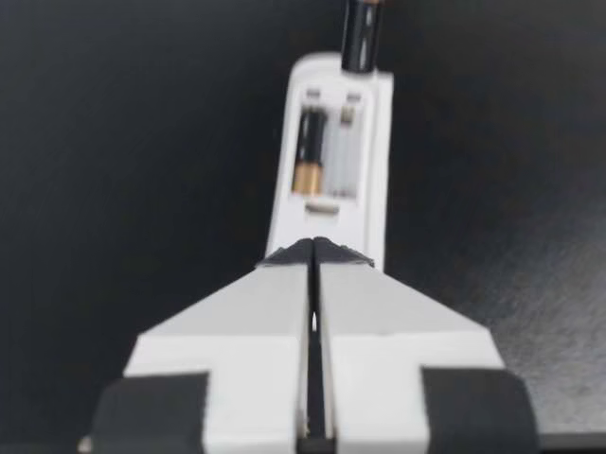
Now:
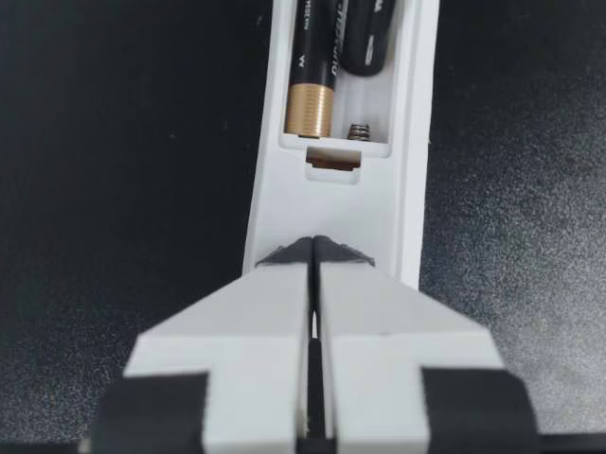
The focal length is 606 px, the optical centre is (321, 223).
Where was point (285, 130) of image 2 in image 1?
[292, 191]
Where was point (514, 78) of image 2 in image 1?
[442, 167]
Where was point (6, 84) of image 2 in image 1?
[107, 172]
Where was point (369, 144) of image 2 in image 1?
[345, 199]
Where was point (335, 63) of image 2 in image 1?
[323, 155]
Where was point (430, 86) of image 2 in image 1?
[385, 171]
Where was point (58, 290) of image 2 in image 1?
[133, 306]
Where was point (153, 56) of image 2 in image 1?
[205, 154]
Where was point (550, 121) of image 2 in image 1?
[467, 195]
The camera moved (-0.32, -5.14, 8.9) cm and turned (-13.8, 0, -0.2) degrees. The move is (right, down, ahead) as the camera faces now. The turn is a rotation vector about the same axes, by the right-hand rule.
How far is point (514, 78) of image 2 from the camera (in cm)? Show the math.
Match in image 1: (442, 167)
Lens distortion: small
Corrected for the turn = (442, 167) rotated by (13.8, 0, 0.2) degrees = (449, 14)
Shift in x = 449 - 514 = -65 px
Pixels from centre = 449 - 321 = 128 px
Depth = (focal length * move right - pixels from centre * move ahead) / shift = (606 * (-0.32) - 128 * 8.9) / (-65) = (-193.92 - 1139.2) / (-65) = -1333.12 / (-65) = 20.5 cm
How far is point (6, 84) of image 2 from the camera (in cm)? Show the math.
Match in image 1: (107, 172)
Lens distortion: small
Corrected for the turn = (107, 172) rotated by (13.8, 0, 0.2) degrees = (96, 18)
Shift in x = 96 - 6 = 90 px
Pixels from centre = 96 - 321 = -225 px
Depth = (focal length * move right - pixels from centre * move ahead) / shift = (606 * (-0.32) - (-225) * 8.9) / 90 = (-193.92 - (-2002.5)) / 90 = 1808.58 / 90 = 20.1 cm
